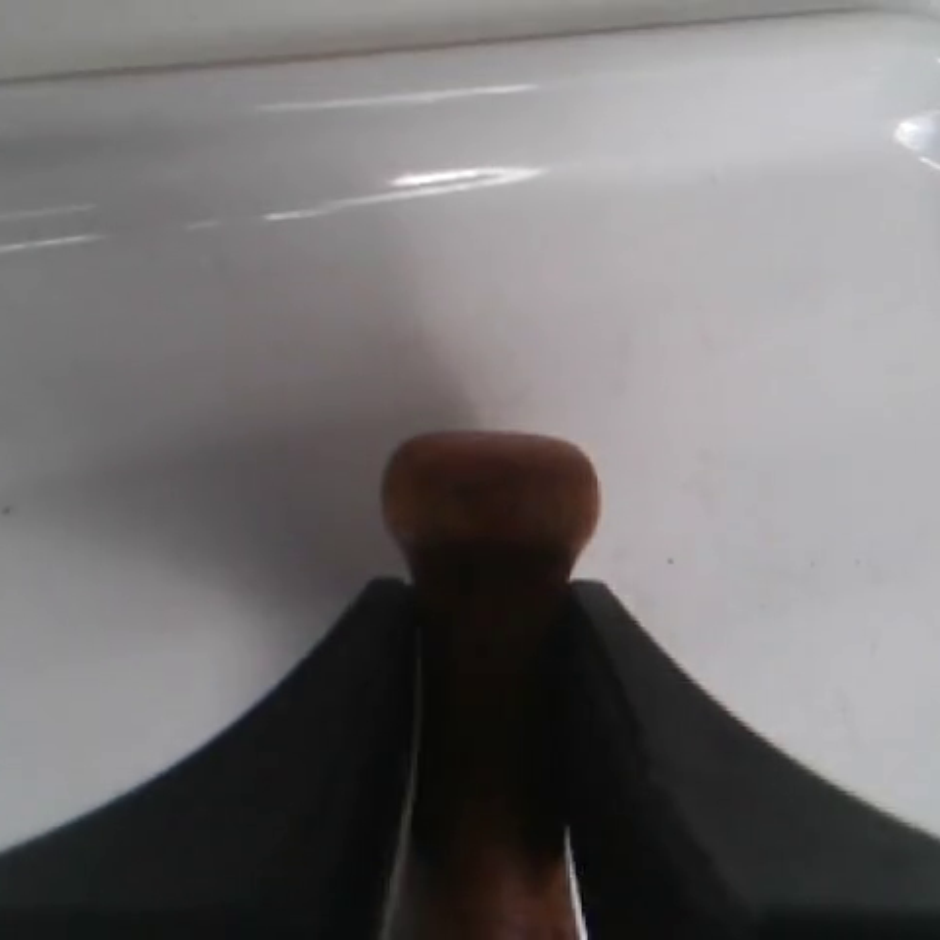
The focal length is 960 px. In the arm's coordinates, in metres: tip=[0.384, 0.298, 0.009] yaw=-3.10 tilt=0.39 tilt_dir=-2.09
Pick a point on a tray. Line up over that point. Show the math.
Tray: pixel (731, 253)
Going straight down, the gripper lands at: (488, 700)
Offset right in the image ≈ 0.047 m
Offset up in the image ≈ 0.062 m
Image right, in the arm's axes = (cos(yaw), sin(yaw)) = (cos(-3.10), sin(-3.10)) = (-0.999, -0.042)
Image up, in the arm's axes = (-sin(yaw), cos(yaw)) = (0.042, -0.999)
Move = offset right × image right + offset up × image up = 0.047 × (-0.999, -0.042) + 0.062 × (0.042, -0.999) = (-0.044, -0.064) m
Goal = tip + move = (0.384, 0.298) + (-0.044, -0.064) = (0.340, 0.234) m
Distance to move = √((-0.044)² + (-0.064)²) = 0.078 m
Lined up to begin with (within 0.02 m)? 0.078 ≥ 0.02, so no
